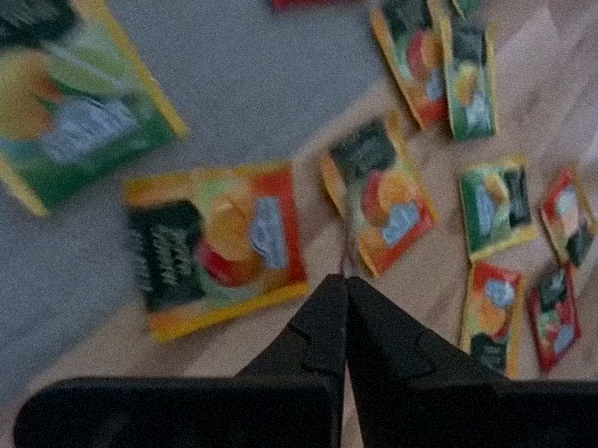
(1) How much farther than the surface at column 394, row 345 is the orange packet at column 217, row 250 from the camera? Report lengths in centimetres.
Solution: 10.7 cm
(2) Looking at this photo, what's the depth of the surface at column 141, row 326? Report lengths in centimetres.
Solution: 16.1 cm
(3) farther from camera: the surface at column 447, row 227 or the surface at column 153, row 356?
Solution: the surface at column 447, row 227
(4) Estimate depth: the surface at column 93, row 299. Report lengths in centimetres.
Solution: 15.3 cm
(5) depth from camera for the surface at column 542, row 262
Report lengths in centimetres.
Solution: 31.6 cm
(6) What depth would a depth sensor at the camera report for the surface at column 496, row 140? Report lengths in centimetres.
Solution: 28.4 cm
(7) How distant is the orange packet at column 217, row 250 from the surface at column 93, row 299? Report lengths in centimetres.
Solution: 5.0 cm
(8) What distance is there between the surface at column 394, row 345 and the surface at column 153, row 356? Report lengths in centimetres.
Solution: 12.6 cm
